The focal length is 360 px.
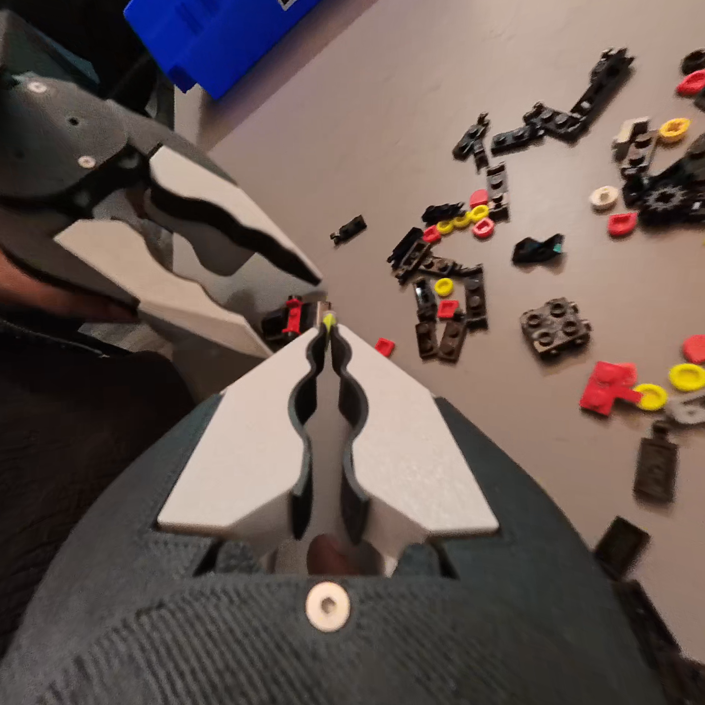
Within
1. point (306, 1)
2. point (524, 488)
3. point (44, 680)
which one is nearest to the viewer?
point (44, 680)

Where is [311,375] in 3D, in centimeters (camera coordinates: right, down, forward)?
(-1.2, 0.7, 10.2)

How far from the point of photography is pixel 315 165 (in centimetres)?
25.8

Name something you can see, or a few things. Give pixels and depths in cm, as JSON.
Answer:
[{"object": "blue bin", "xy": [236, 10], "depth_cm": 33.6}, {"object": "assembly", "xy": [291, 320], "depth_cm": 20.0}]

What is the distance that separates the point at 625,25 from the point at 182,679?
262mm

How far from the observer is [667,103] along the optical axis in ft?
0.482

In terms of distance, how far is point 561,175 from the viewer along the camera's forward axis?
15.9 cm

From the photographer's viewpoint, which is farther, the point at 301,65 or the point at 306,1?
the point at 306,1

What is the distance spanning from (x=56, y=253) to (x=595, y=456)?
20.7cm

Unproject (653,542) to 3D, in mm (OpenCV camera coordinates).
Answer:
(83, 53, 105)

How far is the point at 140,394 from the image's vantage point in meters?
0.219

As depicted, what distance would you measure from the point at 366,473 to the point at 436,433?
2.1 cm

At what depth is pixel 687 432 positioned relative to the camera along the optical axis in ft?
0.361

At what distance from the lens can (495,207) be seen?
16.7 centimetres

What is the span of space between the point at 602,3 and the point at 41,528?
34.6cm

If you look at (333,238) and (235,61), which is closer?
(333,238)

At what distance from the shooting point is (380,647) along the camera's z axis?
0.046 metres

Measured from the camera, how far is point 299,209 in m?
0.250
